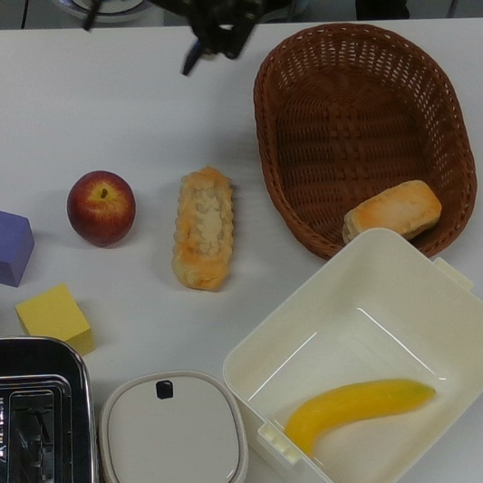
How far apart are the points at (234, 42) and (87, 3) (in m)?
0.124
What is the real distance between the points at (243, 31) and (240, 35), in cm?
0.5
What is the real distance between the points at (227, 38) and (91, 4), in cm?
11.6
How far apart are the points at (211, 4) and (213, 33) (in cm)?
4.4
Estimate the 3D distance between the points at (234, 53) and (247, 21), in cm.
3.9
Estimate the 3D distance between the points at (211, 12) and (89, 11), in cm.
10.0
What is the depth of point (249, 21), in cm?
63.2
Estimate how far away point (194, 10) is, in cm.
62.5
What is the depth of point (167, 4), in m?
0.637
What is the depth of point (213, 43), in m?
0.669
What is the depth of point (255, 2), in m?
0.627
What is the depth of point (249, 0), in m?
0.625
